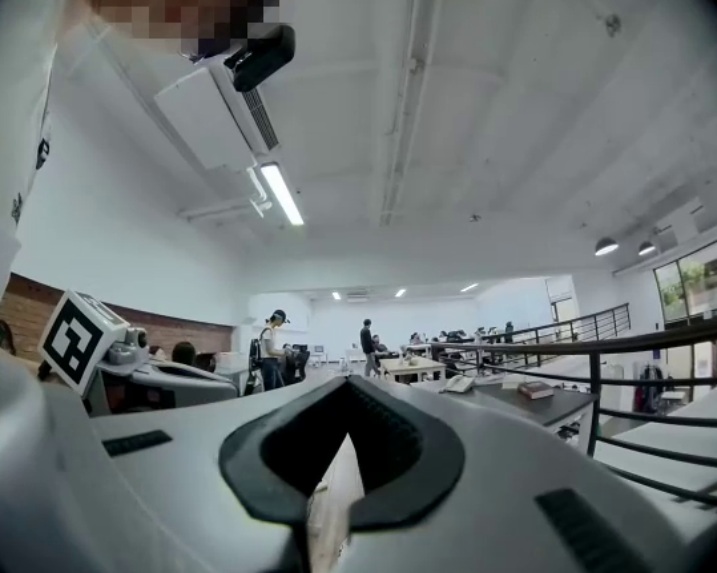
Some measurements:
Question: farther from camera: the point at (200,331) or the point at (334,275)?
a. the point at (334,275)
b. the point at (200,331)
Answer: a.

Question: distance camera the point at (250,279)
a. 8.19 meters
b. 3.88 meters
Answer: b.

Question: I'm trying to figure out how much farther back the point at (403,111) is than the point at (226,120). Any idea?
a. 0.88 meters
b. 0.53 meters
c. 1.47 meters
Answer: b.

